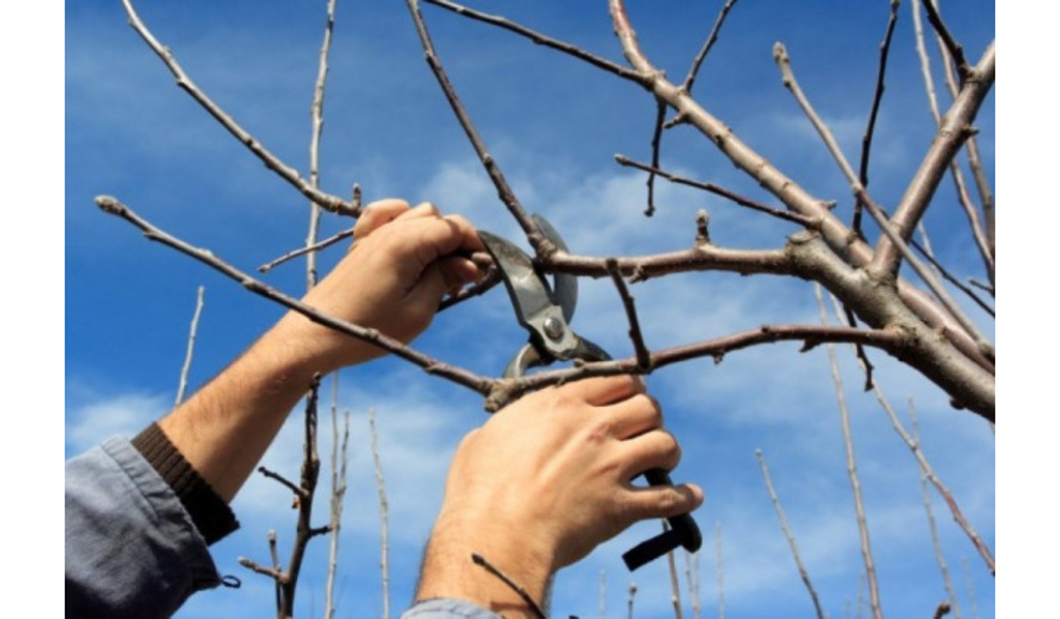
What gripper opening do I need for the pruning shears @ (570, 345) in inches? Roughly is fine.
2
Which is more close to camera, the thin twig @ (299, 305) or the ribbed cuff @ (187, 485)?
thin twig
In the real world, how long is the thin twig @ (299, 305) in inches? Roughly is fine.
8
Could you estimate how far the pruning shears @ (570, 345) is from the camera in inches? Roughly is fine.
37
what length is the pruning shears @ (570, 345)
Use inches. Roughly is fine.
8
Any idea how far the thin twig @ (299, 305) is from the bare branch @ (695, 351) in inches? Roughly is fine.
8
